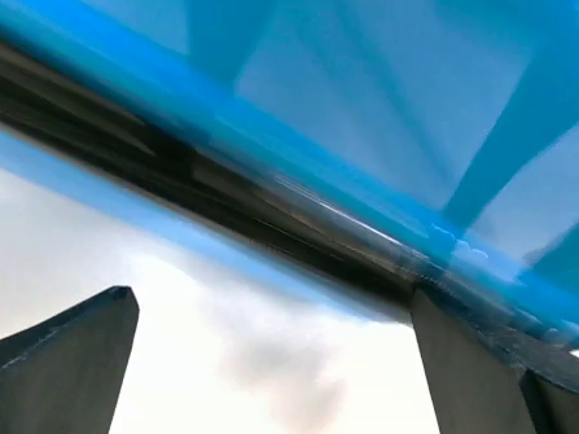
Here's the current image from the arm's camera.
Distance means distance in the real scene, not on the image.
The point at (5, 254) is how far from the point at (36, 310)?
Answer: about 26 millimeters
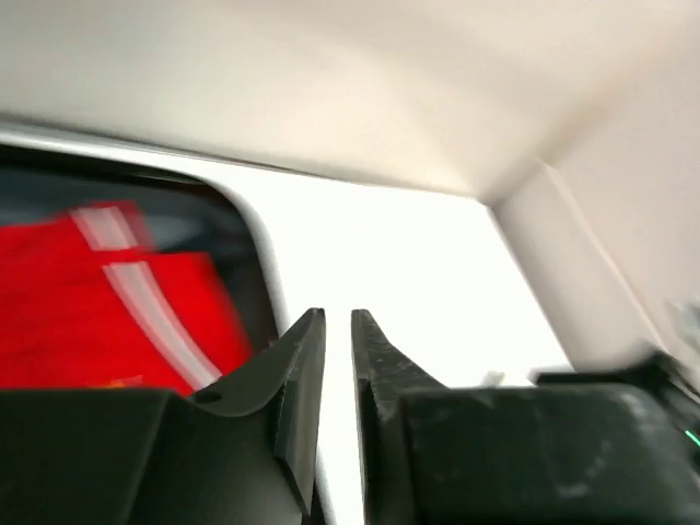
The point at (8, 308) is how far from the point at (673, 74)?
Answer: about 970 millimeters
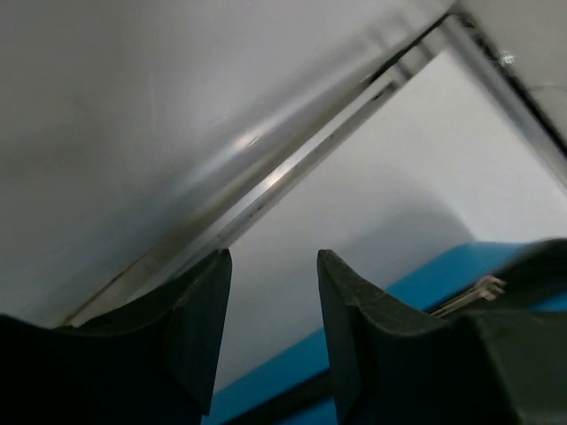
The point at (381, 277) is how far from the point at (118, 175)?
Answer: about 228 millimeters
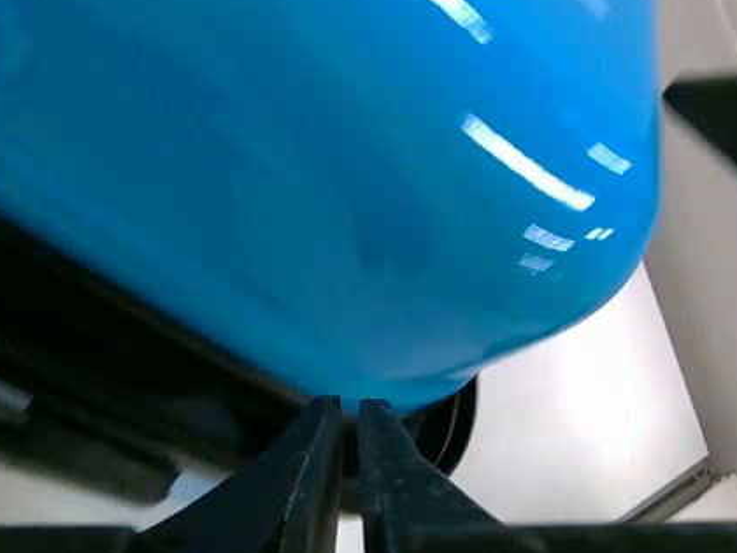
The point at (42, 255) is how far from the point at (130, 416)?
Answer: about 48 millimeters
